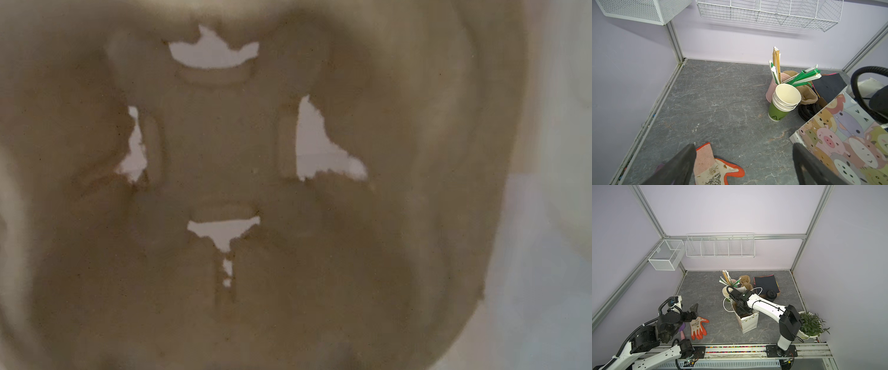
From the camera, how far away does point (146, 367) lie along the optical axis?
0.091 meters

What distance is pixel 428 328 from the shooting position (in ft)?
0.302

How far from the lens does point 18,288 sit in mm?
73

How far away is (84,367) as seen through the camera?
0.085 metres

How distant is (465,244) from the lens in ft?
0.286
